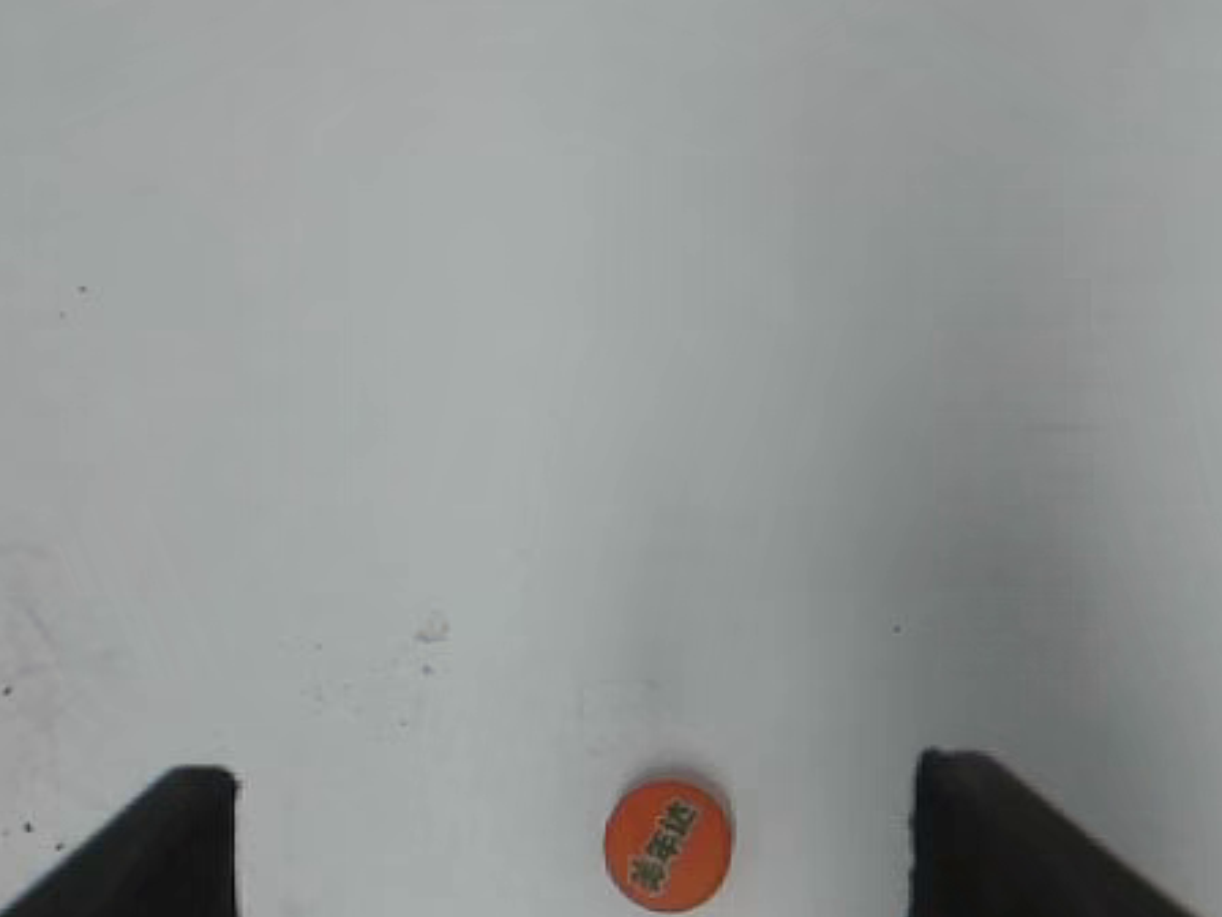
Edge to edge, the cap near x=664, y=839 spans 0.03 m.
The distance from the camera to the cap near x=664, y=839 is 0.30 m.
